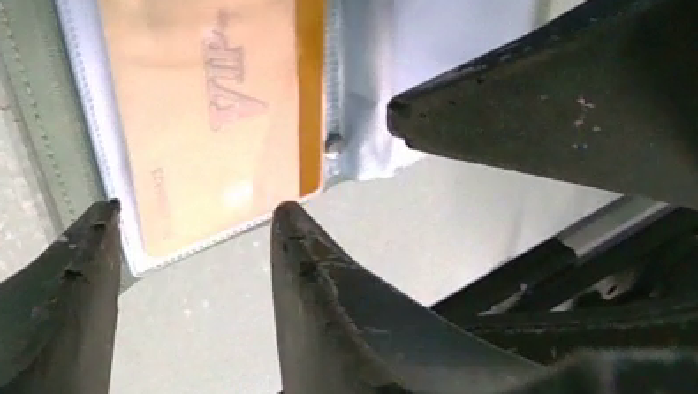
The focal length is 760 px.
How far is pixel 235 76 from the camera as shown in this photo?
181 millimetres

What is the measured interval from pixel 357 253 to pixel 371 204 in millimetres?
22

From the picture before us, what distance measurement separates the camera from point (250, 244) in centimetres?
23.0

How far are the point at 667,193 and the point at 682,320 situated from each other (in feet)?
0.29

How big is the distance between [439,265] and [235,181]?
12.4 centimetres

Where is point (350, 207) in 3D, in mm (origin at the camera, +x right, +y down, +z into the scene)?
(0, 3, 250)

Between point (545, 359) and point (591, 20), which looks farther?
point (591, 20)

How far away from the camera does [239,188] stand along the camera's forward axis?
0.669ft

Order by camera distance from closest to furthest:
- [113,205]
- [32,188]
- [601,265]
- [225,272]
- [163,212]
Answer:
[113,205], [32,188], [163,212], [225,272], [601,265]

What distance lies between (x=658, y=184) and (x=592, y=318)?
78 mm

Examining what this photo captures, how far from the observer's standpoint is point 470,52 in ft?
0.74

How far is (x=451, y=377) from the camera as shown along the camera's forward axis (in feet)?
0.23

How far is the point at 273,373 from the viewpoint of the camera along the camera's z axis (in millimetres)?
283

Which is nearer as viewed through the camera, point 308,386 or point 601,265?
point 308,386

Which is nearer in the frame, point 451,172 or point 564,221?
point 451,172

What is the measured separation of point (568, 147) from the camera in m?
0.18

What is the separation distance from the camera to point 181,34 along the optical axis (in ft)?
0.55

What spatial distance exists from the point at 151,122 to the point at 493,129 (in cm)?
8.0

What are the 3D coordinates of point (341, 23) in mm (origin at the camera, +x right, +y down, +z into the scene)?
(-2, -45, 197)

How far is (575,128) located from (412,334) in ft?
0.34

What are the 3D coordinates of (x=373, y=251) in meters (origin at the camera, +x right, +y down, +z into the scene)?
(0.007, 0.019, 0.274)

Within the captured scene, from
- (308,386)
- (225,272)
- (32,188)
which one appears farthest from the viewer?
(225,272)

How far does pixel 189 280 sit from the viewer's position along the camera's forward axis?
0.23m
